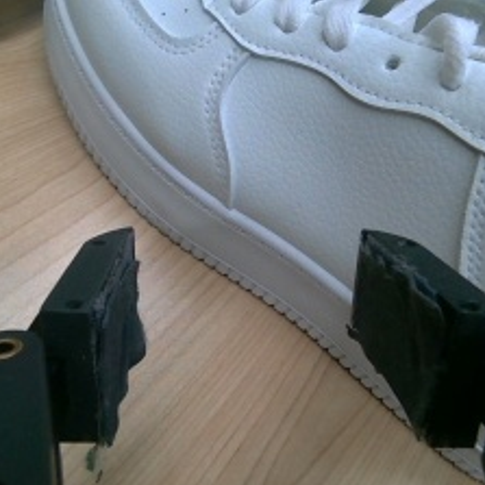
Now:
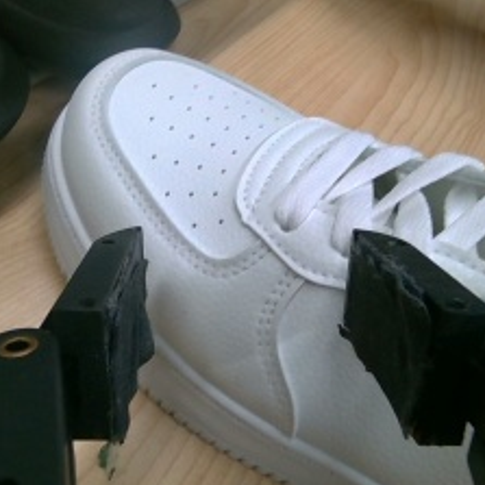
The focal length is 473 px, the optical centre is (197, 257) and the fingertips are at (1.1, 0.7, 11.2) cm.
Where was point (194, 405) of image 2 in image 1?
[152, 186]
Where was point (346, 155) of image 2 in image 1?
out of view
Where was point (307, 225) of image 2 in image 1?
[257, 7]
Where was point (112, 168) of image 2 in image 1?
out of view
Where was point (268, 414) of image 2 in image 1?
[210, 181]
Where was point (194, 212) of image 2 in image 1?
[165, 4]
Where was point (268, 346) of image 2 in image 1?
[213, 114]
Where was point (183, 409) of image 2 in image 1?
[144, 194]
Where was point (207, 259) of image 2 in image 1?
[170, 40]
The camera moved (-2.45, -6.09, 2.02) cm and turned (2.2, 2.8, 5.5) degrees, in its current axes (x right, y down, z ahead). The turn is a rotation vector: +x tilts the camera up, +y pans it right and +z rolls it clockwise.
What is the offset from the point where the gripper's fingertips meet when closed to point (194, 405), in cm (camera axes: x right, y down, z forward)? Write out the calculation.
In image 1: (152, 186)
Lens distortion: small
Corrected for the turn = (152, 186) rotated by (-2.2, -2.8, -5.5) degrees = (123, 210)
Parallax in y = 210 - 405 = -195 px
Pixels from centre = 210 - 257 = -47 px
Depth = (focal length × move down - pixels from centre × move ahead) / parallax = (473 × (-6.09) - (-47) × 2.02) / (-195) = (-2880.57 - (-94.94)) / (-195) = -2785.63 / (-195) = 14.3 cm
Right of the camera = (x - centre x) × depth / focal length = (194 - 197) × 14.3 / 473 = -0.1 cm
Down from the camera = (y - centre y) × depth / focal length = (405 - 257) × 14.3 / 473 = 4.5 cm
Offset = (right, down, depth) - fingertips = (-0.1, 4.5, 14.3) - (1.1, 0.7, 11.2) = (-1.2, 3.8, 3.1) cm
Would closing now pinch that exact spot? no
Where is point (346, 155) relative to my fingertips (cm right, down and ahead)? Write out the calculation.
In image 1: out of view, so can't triangulate
Estimated depth ≈ 13.2 cm
Right of the camera = (x - centre x) × depth / focal length = (346 - 197) × 13.2 / 473 = 4.2 cm
Down from the camera = (y - centre y) × depth / focal length = (155 - 257) × 13.2 / 473 = -2.8 cm
Offset = (right, down, depth) - fingertips = (4.2, -2.8, 13.2) - (1.1, 0.7, 11.2) = (3.1, -3.5, 2.0) cm
Would closing now pinch that exact spot? no
